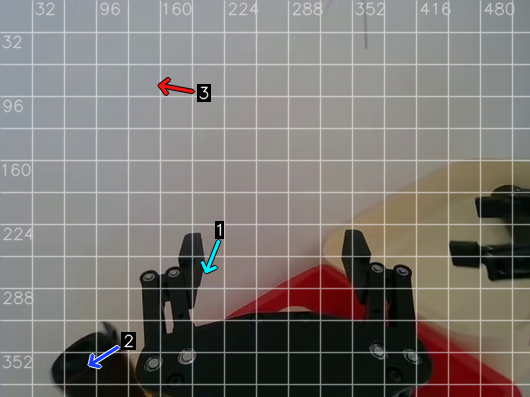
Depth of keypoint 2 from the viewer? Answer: 250 mm
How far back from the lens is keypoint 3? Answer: 305 mm
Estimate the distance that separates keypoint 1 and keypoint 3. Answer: 216 mm
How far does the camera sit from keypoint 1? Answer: 400 mm
